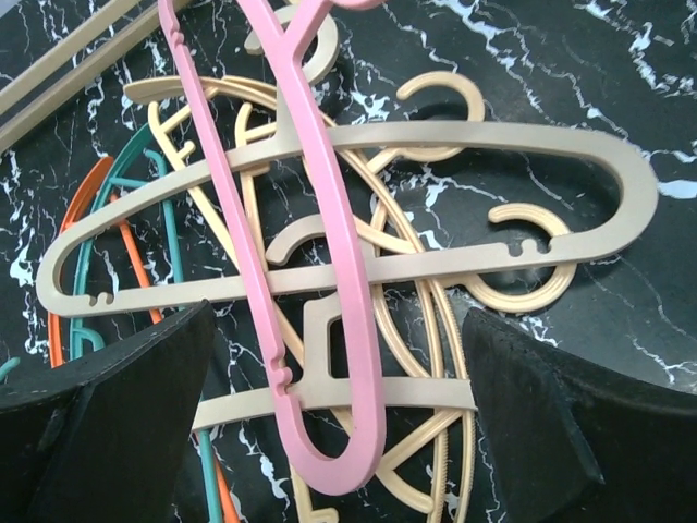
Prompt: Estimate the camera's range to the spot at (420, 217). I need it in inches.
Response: I'd estimate 11.5 in.

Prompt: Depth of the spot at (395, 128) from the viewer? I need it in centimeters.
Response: About 27.8 cm.

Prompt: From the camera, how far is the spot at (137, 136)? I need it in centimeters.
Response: Looks like 36.5 cm.

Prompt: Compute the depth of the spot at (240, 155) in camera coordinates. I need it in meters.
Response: 0.308 m or so.

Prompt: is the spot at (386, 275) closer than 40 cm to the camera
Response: yes

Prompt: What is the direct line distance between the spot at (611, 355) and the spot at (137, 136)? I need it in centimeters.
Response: Roughly 38.6 cm in a straight line.

